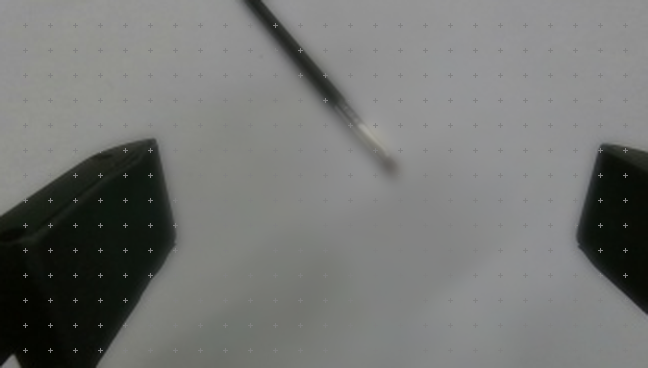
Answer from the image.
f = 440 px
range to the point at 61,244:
63 millimetres.
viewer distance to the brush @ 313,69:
187 millimetres.
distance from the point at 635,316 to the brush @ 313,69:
156 millimetres.
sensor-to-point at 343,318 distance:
144 millimetres.
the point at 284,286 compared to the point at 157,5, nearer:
The point at 284,286.
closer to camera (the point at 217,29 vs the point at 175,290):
The point at 175,290.
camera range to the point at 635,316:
149 millimetres.
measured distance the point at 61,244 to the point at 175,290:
87 millimetres.
